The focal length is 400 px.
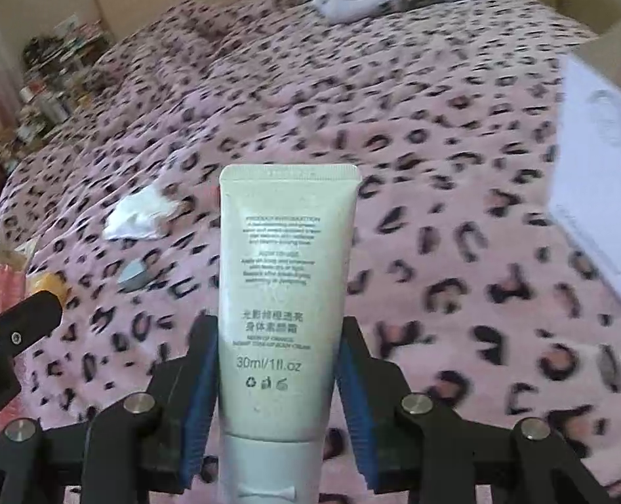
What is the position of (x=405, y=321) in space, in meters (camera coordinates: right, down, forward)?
(0.081, 0.059, 0.334)

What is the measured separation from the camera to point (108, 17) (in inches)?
60.61

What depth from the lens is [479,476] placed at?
0.071 meters

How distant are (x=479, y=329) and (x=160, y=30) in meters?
1.350

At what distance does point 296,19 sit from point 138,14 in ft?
3.335

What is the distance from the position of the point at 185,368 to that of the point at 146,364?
1.124 feet

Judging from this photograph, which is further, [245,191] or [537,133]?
[537,133]

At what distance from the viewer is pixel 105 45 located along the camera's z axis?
1.625 m

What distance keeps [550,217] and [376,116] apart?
11.94 inches

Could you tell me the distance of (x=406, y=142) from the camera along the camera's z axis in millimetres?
485

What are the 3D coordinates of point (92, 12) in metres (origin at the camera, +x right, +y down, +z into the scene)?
(-1.069, -1.177, 1.524)

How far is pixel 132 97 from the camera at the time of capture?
3.129ft

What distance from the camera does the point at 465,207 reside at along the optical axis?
1.223 feet

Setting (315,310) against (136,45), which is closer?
(315,310)

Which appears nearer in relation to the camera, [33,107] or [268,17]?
[268,17]

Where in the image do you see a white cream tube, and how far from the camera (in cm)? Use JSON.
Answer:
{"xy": [284, 291], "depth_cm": 10.8}

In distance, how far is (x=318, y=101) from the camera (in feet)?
2.062

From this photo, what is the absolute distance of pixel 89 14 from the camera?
1.528 m
